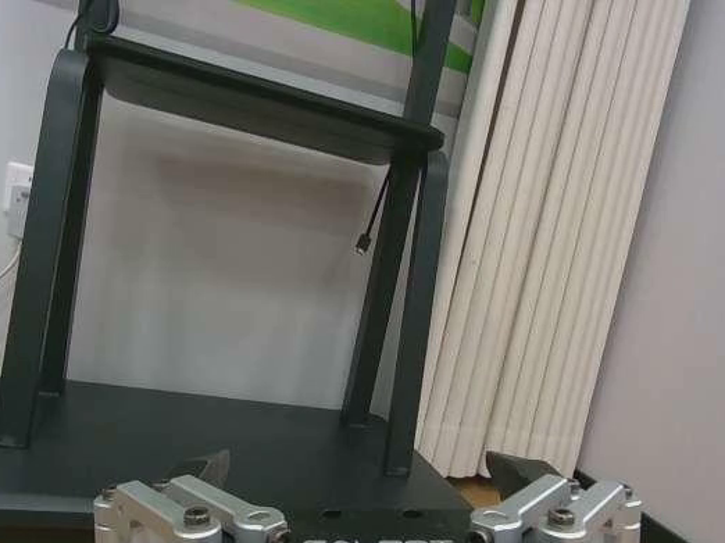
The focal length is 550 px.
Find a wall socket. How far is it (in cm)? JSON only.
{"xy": [20, 174], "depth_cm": 89.7}
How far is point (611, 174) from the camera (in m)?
0.99
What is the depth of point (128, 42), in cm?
63.5
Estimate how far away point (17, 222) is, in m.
0.88
